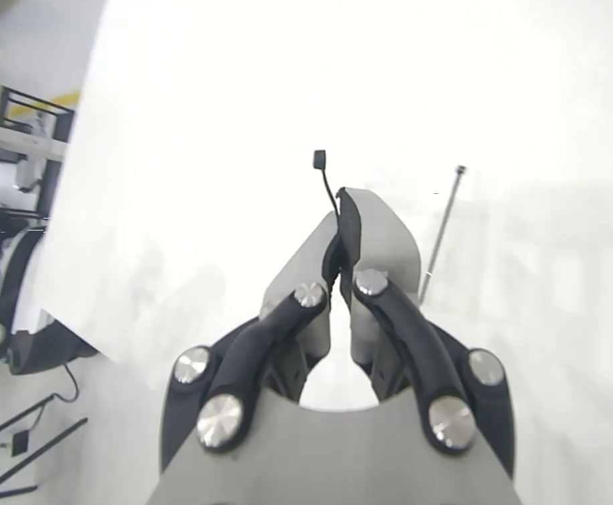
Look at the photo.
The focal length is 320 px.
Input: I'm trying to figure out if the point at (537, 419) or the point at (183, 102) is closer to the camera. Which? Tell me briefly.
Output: Pretty sure it's the point at (537, 419).
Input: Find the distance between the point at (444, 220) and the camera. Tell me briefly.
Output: Around 190 mm.
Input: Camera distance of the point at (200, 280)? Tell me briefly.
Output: 349 mm from the camera.
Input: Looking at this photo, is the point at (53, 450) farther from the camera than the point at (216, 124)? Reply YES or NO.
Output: YES.
